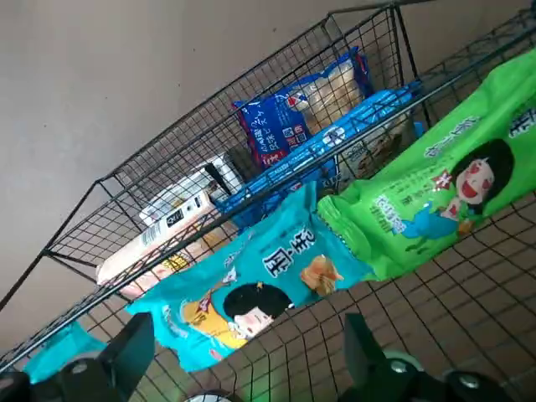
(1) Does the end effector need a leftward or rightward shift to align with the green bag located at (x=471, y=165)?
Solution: Right
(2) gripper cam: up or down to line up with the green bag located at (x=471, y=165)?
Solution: Up
